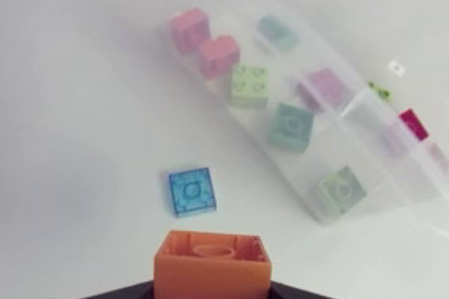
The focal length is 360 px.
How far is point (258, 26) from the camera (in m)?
0.137
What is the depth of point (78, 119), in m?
0.305
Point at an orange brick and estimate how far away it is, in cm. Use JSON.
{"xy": [212, 269], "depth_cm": 8.8}
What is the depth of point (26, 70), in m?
0.320
